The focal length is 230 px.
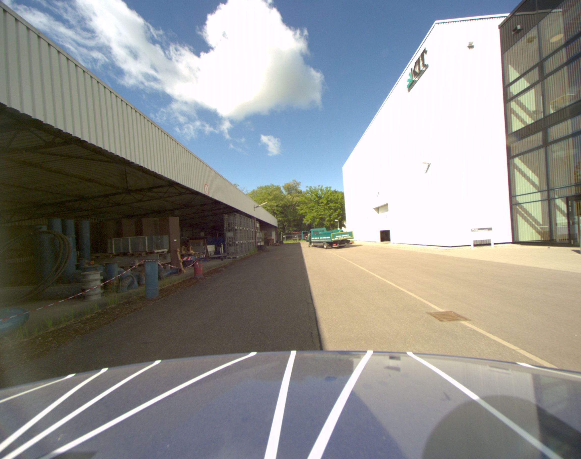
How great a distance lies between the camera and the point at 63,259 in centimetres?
703

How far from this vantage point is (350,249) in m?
22.2

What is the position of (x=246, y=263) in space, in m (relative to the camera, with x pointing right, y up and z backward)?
(-2.95, -2.27, -15.24)

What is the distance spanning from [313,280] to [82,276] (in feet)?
24.2

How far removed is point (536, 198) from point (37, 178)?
27.2m

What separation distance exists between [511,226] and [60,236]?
902 inches

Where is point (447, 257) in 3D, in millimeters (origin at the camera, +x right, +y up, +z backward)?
(8285, -1473, -11707)

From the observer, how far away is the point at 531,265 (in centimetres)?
808

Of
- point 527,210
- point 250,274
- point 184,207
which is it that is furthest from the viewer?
point 184,207

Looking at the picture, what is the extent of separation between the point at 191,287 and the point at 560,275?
11.6m

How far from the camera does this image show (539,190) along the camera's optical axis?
46.0ft

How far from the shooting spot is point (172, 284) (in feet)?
26.6

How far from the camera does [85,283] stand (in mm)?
6879

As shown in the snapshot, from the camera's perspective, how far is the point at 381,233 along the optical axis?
3105 cm

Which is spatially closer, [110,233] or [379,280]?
[379,280]

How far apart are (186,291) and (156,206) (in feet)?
51.1

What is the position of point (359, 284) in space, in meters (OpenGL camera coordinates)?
(2.34, -1.86, -7.58)

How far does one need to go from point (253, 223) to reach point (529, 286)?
71.6ft

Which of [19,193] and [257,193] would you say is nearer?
[19,193]

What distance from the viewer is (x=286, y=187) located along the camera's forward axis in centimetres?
7118

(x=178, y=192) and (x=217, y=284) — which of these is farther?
(x=178, y=192)

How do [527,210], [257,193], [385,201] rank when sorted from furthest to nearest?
[257,193], [385,201], [527,210]

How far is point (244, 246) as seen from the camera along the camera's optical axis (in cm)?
2096
